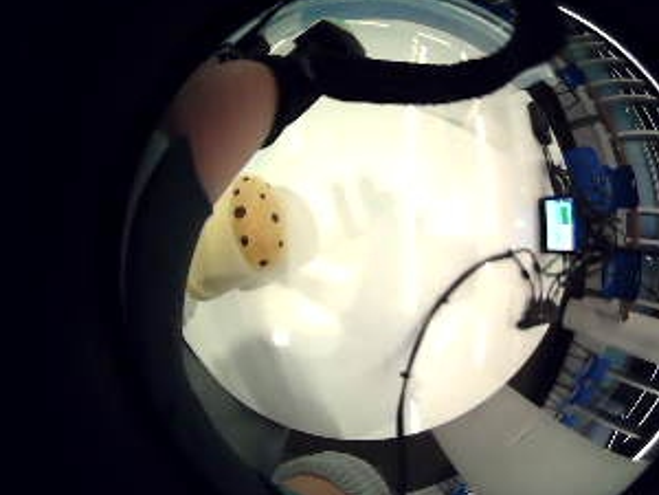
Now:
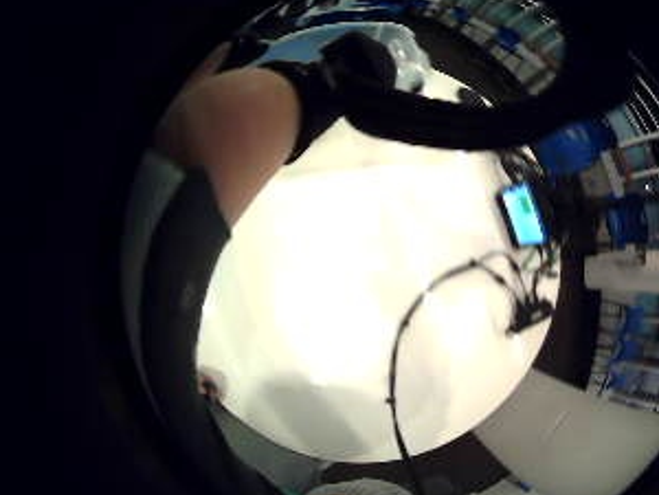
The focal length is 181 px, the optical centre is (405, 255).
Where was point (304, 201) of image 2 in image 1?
[391, 123]
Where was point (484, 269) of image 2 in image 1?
[516, 261]
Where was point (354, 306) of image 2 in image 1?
[412, 246]
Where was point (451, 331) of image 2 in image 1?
[481, 305]
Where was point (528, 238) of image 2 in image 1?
[556, 246]
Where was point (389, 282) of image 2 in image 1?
[451, 235]
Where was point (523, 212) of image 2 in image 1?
[560, 221]
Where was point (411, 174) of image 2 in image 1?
[486, 153]
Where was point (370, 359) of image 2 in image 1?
[405, 313]
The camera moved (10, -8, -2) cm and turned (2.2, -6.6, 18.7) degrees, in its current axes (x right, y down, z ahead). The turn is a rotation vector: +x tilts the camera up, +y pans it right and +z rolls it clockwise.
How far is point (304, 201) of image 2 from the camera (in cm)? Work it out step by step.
Match in image 1: (391, 123)
Lens distortion: too large to triangulate
Depth by eye ≈ 23.4 cm
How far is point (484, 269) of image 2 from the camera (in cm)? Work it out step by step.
Match in image 1: (516, 261)
Lens distortion: too large to triangulate
Depth by eye ≈ 29.2 cm
